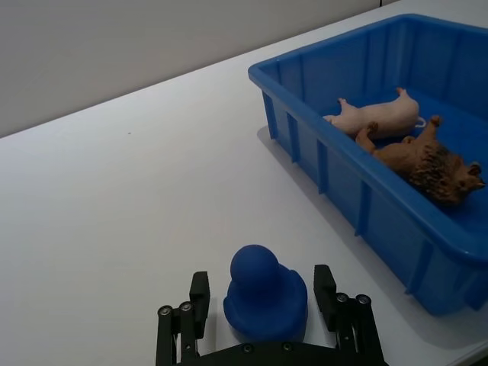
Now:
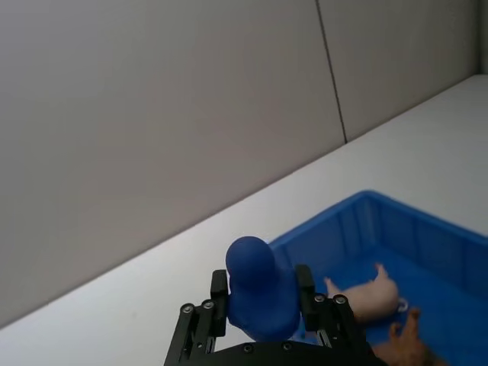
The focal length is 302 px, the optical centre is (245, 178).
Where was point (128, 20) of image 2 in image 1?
out of view
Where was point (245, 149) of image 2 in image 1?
out of view
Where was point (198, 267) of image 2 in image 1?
[201, 99]
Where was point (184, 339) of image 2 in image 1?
on the gripper
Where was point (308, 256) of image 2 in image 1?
[325, 77]
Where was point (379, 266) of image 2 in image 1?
[402, 90]
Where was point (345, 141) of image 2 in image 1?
[380, 5]
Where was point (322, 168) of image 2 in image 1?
[348, 28]
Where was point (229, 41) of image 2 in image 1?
out of view
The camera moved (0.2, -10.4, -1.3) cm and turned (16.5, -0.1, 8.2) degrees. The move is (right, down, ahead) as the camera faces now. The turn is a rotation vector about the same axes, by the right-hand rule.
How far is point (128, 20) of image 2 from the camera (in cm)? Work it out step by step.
Same point in image 1: out of view, so can't triangulate
Depth by eye ≈ 42.7 cm
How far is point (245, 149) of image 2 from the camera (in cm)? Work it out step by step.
Same point in image 1: out of view, so can't triangulate
Depth by eye ≈ 55.3 cm
